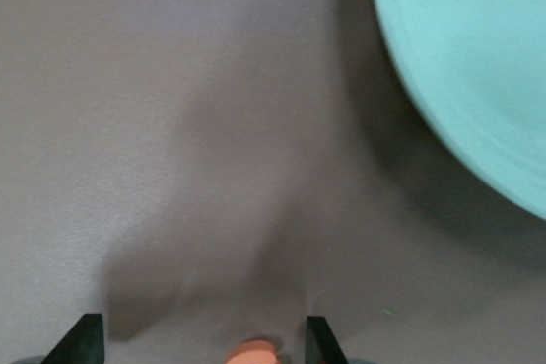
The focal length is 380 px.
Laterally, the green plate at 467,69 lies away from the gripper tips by 9.4cm right.
